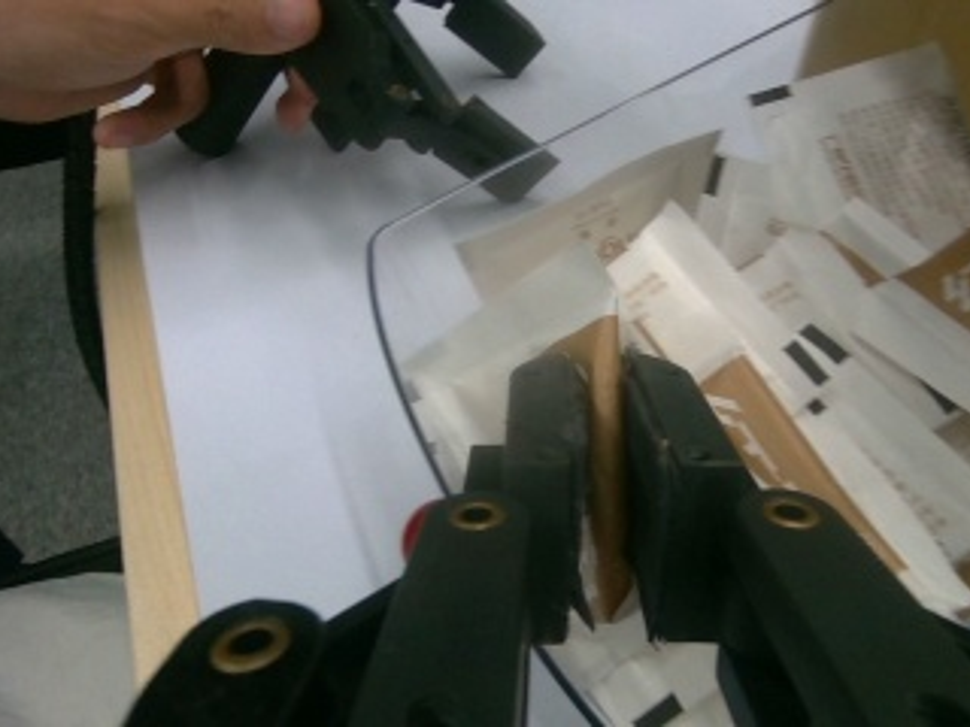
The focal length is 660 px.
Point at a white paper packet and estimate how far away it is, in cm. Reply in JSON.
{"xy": [865, 131], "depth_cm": 15.5}
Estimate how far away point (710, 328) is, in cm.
12.6
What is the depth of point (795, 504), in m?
0.07
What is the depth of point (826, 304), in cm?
13.2
